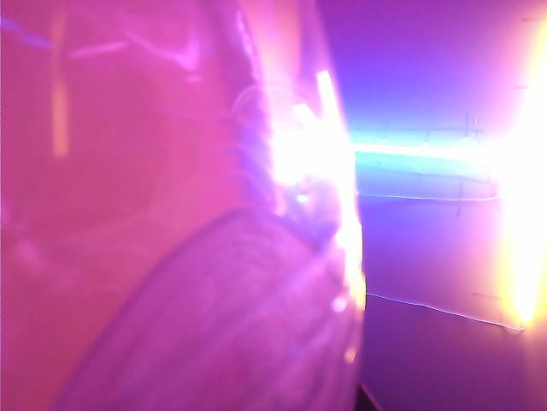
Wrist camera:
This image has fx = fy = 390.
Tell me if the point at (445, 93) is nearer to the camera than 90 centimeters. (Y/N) N.
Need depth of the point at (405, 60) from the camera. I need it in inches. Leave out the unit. 61.9
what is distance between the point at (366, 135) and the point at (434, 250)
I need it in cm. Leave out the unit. 53.9
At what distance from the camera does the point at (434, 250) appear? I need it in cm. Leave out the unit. 155.3
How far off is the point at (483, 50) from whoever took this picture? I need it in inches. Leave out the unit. 58.9
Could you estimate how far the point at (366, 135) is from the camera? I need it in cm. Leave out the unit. 162.2
